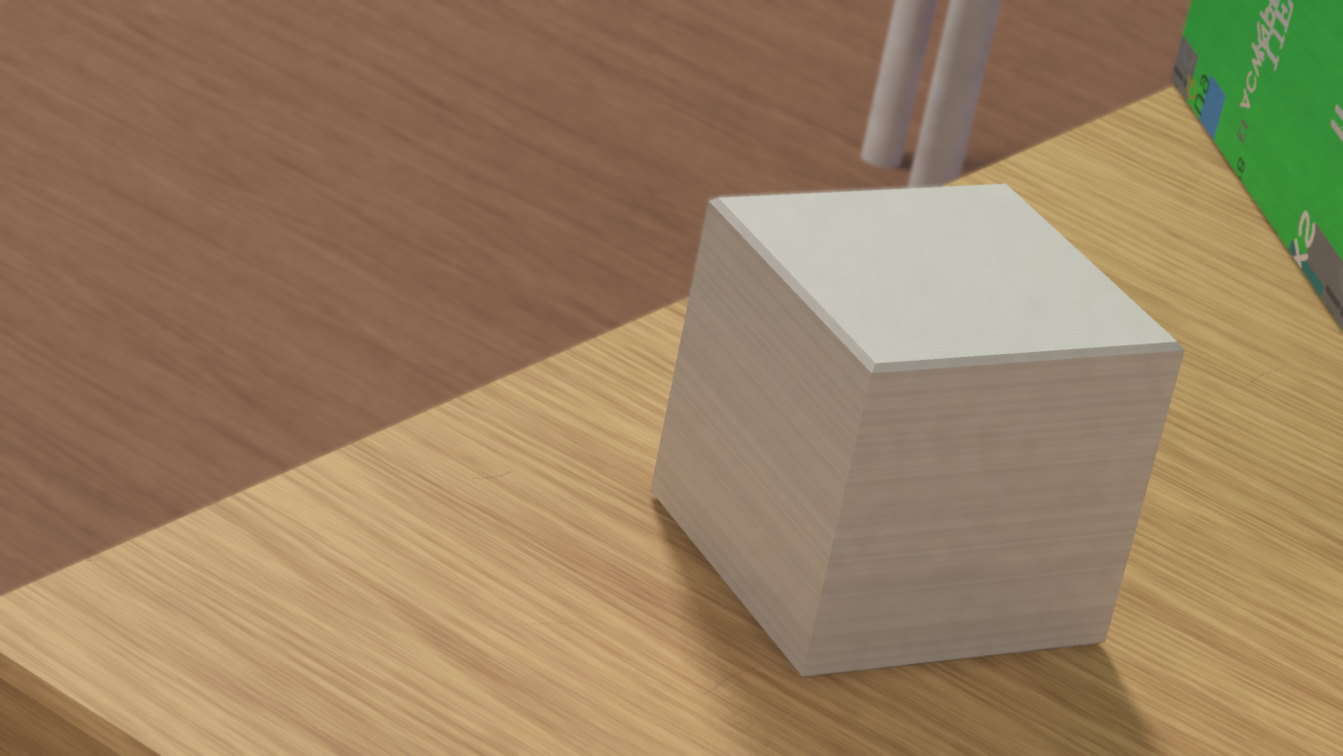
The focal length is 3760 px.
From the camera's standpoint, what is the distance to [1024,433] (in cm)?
53.0

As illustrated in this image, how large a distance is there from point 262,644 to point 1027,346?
11.4 cm

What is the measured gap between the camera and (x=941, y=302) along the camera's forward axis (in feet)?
1.750

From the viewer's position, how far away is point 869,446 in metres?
0.519

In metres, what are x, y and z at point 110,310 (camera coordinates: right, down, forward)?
(-0.331, -0.040, 2.217)

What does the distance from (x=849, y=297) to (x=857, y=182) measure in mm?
2040

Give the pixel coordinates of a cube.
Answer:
(910,425)

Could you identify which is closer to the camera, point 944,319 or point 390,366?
point 944,319

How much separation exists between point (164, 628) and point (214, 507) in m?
0.035

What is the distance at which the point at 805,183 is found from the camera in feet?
8.357

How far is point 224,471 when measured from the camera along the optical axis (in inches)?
81.77

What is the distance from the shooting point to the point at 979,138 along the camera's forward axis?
2667mm

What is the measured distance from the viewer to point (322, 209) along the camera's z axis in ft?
7.819

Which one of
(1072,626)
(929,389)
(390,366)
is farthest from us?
(390,366)

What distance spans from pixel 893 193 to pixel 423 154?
1.931m

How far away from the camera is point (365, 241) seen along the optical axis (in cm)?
235.5

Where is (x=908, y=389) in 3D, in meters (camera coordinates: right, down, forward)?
(0.033, 0.002, 0.517)

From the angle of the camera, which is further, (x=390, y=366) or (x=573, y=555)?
(x=390, y=366)
